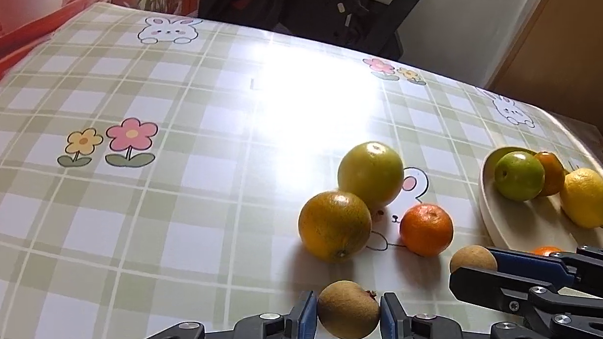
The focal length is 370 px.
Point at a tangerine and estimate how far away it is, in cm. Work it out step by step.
Pixel: (426, 229)
Endpoints: (399, 228), (453, 232)
Span in the image = √((453 − 399)² + (232 − 228)²) = 54 px
Physical span ≈ 3.6 cm
Distance from the camera = focal length × physical span / span in the image = 370 × 3.6 / 54 = 24.7 cm
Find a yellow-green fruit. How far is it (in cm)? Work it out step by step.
Pixel: (371, 174)
Endpoints: (345, 155), (399, 192)
Span in the image = √((399 − 345)² + (192 − 155)²) = 65 px
Physical span ≈ 4.3 cm
Distance from the camera = focal length × physical span / span in the image = 370 × 4.3 / 65 = 24.5 cm
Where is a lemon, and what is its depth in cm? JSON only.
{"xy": [586, 198], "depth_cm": 30.1}
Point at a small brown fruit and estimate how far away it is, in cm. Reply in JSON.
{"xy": [349, 310], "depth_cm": 13.7}
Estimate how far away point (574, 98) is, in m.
0.582
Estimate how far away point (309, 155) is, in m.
0.278
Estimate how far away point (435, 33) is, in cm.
118.0
